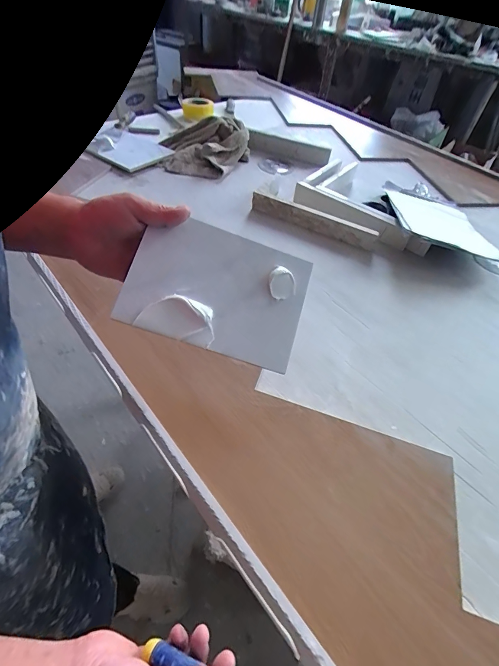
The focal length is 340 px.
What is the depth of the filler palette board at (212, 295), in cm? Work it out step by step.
Opposite edges: (131, 264), (300, 318)
True size ≈ 19.1 cm
Size in the image = √((300 − 131)² + (318 − 264)²) = 177 px
Depth = focal length × true size / size in the image = 340 × 19.1 / 177 = 36.7 cm
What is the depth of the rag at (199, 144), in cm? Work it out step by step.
Opposite edges: (160, 144), (248, 144)
True size ≈ 25.3 cm
Size in the image = 248 − 160 = 88 px
Depth = focal length × true size / size in the image = 340 × 25.3 / 88 = 97.8 cm
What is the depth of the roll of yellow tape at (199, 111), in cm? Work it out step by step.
Opposite edges: (182, 109), (213, 109)
True size ≈ 11.2 cm
Size in the image = 213 − 182 = 31 px
Depth = focal length × true size / size in the image = 340 × 11.2 / 31 = 122.8 cm
